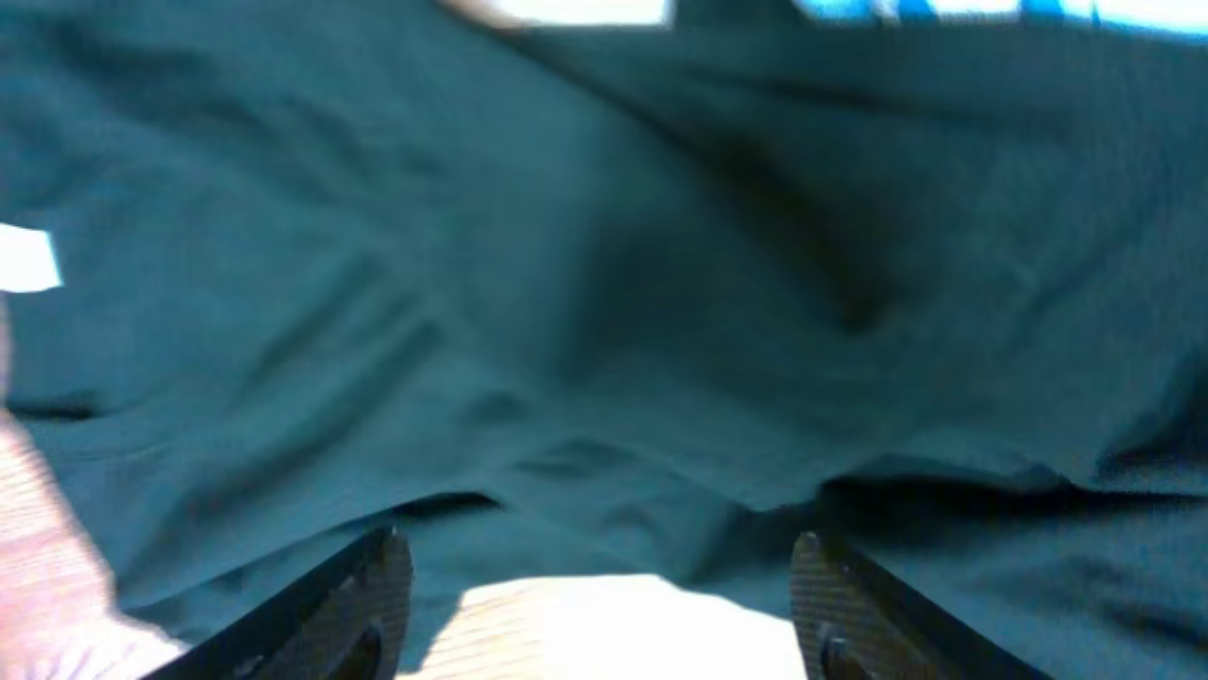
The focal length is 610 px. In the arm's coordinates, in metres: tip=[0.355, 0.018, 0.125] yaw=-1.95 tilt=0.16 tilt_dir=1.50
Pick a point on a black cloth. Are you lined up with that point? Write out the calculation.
Black cloth: at (593, 301)
Going straight down, the gripper lands at: (657, 272)
Error right in the image ≈ -0.022 m
Error up in the image ≈ -0.013 m
Image right, in the arm's axes = (cos(yaw), sin(yaw)) = (cos(-1.95), sin(-1.95)) = (-0.370, -0.929)
Image up, in the arm's axes = (-sin(yaw), cos(yaw)) = (0.929, -0.370)
Move = error right × image right + error up × image up = -0.022 × (-0.370, -0.929) + (-0.013) × (0.929, -0.370) = (-0.004, 0.025) m
New position = tip + move = (0.355, 0.018) + (-0.004, 0.025) = (0.351, 0.043) m
Distance to move = √((-0.004)² + 0.025²) = 0.025 m
Lined up (within 0.02 m)? 0.025 ≥ 0.02, so no
